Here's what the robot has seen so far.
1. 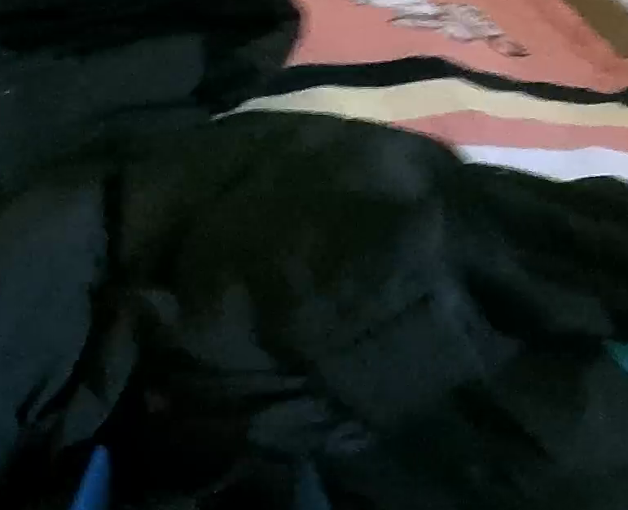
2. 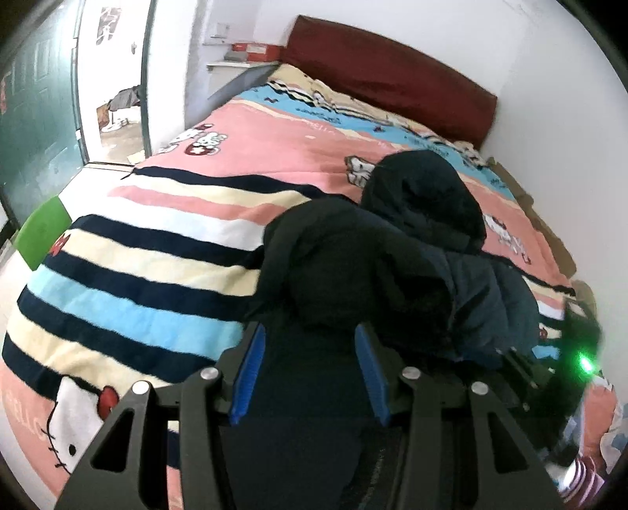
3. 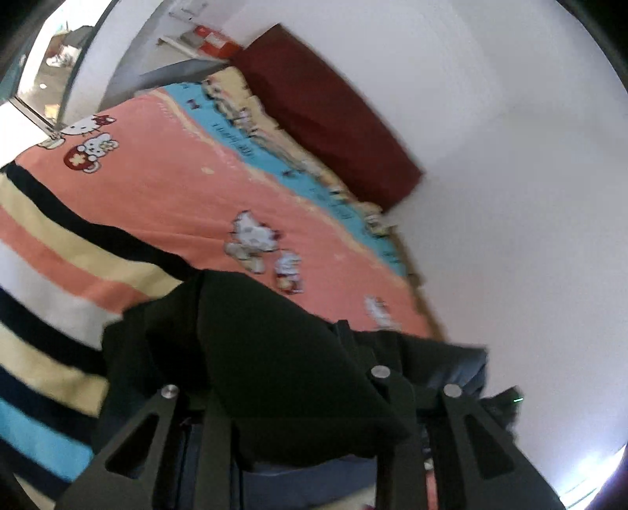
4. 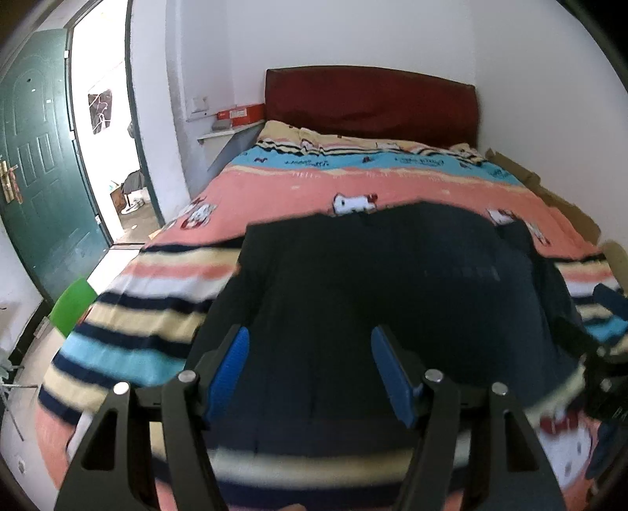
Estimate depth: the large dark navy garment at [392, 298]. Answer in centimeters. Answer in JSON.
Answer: {"value_cm": 21.0}
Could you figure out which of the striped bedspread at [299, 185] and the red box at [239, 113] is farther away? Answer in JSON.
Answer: {"value": "red box"}
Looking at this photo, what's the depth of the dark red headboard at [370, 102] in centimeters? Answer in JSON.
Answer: {"value_cm": 121.2}
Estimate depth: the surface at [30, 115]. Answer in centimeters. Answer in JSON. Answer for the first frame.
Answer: {"value_cm": 20.0}
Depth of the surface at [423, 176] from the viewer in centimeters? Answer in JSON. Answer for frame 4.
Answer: {"value_cm": 85.1}
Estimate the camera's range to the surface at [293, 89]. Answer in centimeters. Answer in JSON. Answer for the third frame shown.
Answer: {"value_cm": 108.1}
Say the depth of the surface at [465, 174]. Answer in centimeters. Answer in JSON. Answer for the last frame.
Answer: {"value_cm": 89.9}
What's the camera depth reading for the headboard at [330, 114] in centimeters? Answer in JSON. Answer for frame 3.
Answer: {"value_cm": 120.6}
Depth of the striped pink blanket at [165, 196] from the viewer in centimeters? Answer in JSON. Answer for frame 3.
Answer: {"value_cm": 39.1}
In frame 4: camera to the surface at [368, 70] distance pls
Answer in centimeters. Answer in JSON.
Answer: {"value_cm": 111.0}
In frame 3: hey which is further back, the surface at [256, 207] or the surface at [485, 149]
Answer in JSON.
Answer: {"value": "surface at [485, 149]"}
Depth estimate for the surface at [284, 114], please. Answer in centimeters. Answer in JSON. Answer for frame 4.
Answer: {"value_cm": 131.4}
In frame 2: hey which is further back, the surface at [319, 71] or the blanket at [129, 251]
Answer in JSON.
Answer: {"value": "surface at [319, 71]"}
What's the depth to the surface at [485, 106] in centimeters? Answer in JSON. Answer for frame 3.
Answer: {"value_cm": 118.8}
